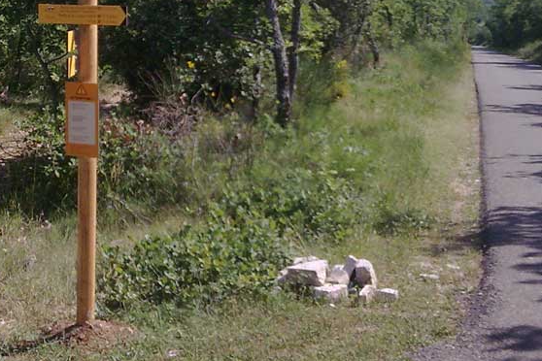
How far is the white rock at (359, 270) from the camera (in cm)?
600.8
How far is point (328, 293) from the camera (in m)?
5.746
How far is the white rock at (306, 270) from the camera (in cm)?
591.4
